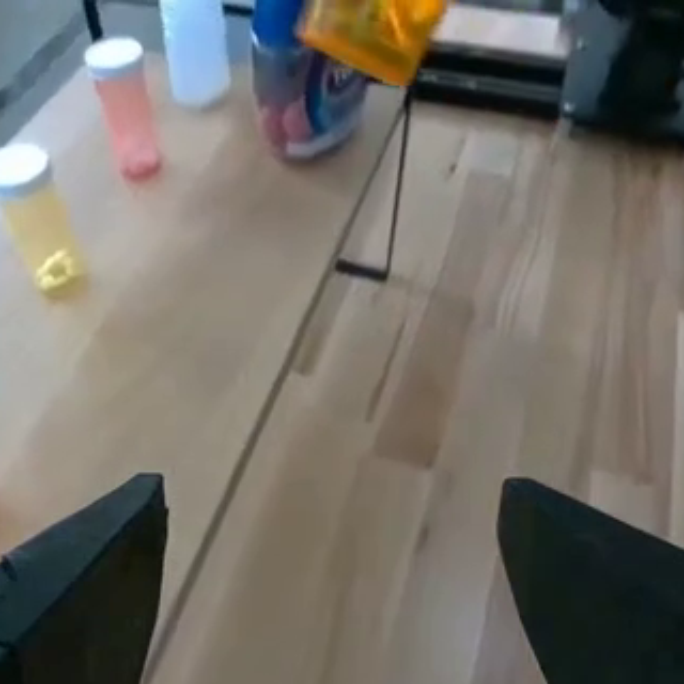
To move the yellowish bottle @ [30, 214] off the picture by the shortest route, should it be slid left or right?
left
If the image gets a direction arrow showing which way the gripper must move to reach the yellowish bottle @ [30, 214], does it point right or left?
left
